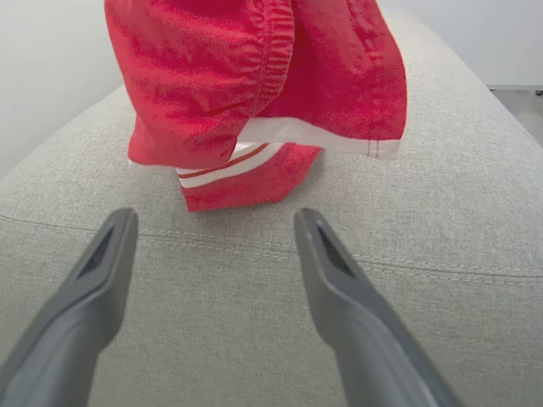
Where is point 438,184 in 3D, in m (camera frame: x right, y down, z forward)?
(0.125, -0.015, 0.324)

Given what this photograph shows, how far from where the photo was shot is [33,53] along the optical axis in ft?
2.40

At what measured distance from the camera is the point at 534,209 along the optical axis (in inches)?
12.19

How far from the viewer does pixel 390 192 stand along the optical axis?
1.039 feet

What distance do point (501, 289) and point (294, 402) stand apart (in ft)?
0.55

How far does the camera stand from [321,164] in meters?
0.34

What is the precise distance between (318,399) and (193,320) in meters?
0.11

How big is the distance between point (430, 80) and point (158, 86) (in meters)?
0.42

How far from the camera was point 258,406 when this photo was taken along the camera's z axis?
1.102 ft

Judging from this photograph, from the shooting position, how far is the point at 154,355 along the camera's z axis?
0.33 metres

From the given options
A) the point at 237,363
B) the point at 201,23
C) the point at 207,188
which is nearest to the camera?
the point at 201,23

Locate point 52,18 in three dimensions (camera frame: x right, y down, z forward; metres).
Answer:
(-0.445, -0.379, 0.779)

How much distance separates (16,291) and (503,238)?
378 mm

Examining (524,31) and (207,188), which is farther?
(524,31)

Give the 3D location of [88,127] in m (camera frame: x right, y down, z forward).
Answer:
(-0.201, -0.084, 0.432)

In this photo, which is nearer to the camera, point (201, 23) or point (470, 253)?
point (201, 23)

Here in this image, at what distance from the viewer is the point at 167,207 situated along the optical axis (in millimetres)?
316

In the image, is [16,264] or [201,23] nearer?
[201,23]

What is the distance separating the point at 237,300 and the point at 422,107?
10.88 inches

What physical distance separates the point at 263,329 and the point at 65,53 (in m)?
0.80

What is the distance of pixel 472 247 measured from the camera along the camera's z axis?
0.939 ft

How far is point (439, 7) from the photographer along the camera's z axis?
1240 mm

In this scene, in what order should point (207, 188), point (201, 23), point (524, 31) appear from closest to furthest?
1. point (201, 23)
2. point (207, 188)
3. point (524, 31)
